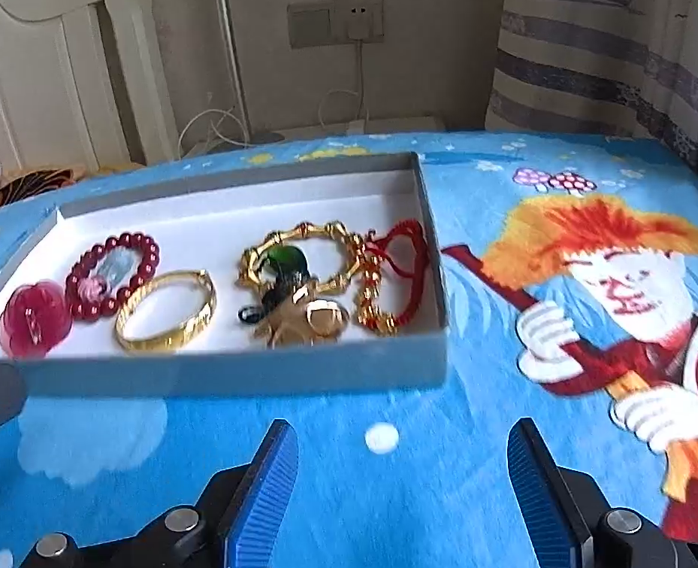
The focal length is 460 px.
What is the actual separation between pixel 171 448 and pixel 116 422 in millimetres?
37

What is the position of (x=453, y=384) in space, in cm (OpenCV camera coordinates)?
(4.3, 4.2, 18.7)

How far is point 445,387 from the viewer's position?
0.19 metres

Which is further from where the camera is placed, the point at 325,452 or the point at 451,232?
the point at 451,232

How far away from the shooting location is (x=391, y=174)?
30.5 cm

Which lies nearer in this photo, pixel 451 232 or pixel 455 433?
pixel 455 433

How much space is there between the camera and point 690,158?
1.080ft

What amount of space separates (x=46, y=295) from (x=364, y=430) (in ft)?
0.63

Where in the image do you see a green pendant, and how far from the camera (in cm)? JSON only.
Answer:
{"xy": [291, 261], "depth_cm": 24.9}

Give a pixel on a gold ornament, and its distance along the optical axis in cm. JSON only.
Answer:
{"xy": [309, 321], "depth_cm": 20.4}

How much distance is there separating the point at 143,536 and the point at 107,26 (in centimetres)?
98.9

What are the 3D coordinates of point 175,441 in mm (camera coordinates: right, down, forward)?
(-75, 65, 180)

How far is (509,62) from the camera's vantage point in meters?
0.55

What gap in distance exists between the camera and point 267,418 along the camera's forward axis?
185mm

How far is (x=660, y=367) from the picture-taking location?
0.18m

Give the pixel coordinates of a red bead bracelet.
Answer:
[114,274]

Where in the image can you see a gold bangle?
[167,311]

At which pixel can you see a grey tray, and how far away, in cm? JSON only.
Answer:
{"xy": [249, 375], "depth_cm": 18.3}

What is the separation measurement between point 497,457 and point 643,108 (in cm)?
47.4

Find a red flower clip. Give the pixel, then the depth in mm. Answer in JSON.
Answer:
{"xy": [35, 321], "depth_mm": 219}

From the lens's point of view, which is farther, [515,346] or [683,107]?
[683,107]

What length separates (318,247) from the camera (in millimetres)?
272

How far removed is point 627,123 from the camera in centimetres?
48.8
